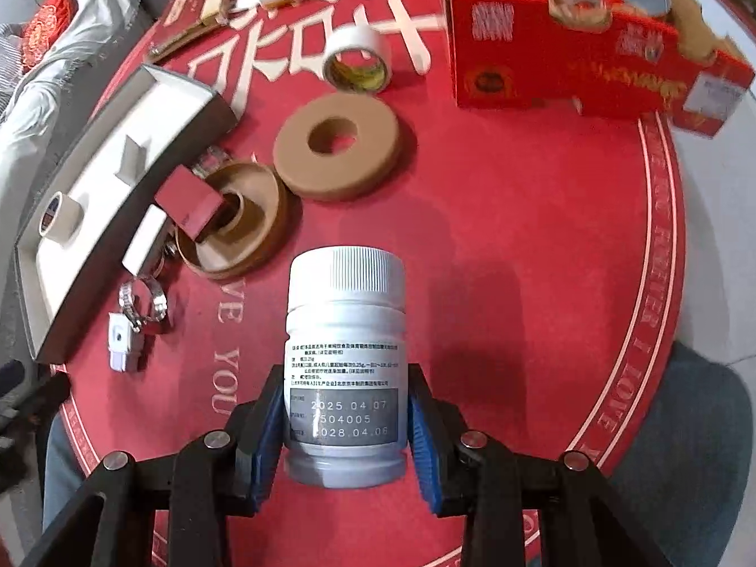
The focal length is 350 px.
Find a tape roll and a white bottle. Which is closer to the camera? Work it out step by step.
Tape roll: pixel (372, 76), depth ≈ 22.3 cm
White bottle: pixel (347, 363), depth ≈ 9.4 cm
Depths: 9.4 < 22.3
Answer: white bottle
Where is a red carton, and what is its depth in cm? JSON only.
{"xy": [512, 55], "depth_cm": 15.1}
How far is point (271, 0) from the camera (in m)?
0.293
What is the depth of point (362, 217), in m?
0.200
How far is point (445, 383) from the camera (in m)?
0.163
